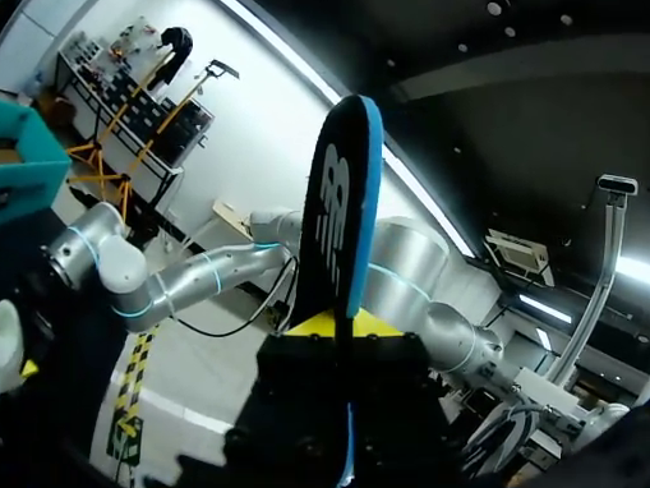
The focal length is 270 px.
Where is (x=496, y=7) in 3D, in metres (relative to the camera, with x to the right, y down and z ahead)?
(1.215, -1.657, 1.043)

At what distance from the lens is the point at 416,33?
1926 mm

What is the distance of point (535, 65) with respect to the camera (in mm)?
1090

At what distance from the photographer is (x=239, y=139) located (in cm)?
276.2

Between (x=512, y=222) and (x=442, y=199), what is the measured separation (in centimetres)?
131.5

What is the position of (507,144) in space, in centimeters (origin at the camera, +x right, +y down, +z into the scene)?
(205.3, -106.3, 236.9)

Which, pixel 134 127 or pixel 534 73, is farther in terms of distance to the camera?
pixel 134 127

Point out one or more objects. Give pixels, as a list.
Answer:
- insole [342, 205]

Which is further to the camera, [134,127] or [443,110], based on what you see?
[443,110]

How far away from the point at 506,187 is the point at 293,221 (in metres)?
3.54

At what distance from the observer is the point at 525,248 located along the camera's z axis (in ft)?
8.85

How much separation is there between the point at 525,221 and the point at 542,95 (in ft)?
7.24

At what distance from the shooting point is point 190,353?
1.62m

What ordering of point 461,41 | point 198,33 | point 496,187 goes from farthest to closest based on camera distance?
point 496,187 > point 198,33 > point 461,41

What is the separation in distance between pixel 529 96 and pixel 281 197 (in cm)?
287.5

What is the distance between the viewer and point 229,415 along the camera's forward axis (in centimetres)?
134.6

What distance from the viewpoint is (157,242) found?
97.84 inches

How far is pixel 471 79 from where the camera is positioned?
1.71 metres
